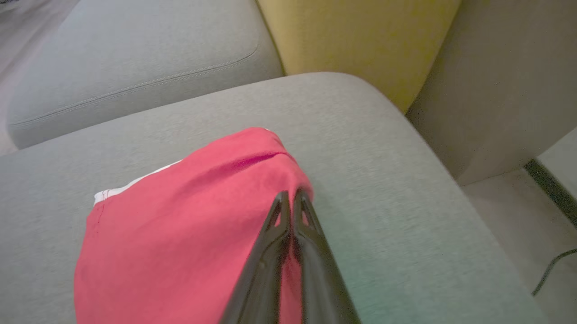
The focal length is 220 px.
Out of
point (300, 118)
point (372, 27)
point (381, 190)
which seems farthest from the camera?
point (372, 27)

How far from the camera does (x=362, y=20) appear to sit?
13.09 inches

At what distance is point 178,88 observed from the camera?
1.370 ft

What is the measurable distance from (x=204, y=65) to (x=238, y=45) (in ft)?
0.28

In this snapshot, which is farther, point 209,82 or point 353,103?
point 209,82

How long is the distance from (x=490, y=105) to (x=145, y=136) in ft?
1.86

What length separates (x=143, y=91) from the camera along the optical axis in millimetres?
412

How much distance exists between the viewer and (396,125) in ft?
0.88

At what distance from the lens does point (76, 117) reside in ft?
1.29

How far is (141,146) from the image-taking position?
0.27 metres

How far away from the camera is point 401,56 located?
15.45 inches

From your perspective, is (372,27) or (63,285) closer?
(63,285)

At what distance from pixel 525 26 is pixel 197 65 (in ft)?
1.77

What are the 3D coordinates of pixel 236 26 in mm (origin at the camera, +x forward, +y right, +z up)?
(486, -116, 343)

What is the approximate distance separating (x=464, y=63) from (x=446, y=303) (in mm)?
461

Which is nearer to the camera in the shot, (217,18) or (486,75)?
(486,75)

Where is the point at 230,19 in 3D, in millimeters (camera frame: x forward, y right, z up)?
(504, -135, 373)

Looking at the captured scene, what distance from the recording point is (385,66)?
1.318 ft

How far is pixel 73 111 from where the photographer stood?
1.266 ft

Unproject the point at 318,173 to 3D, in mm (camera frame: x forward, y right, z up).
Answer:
(221, 29, 7)

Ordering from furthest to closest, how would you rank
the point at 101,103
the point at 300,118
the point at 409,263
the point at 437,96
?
the point at 437,96 → the point at 101,103 → the point at 300,118 → the point at 409,263

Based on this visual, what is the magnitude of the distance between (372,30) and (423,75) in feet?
0.54

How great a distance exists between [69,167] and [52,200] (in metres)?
0.05
